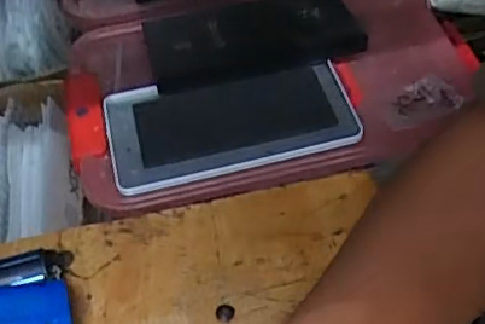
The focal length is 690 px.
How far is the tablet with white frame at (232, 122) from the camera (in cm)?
53.6
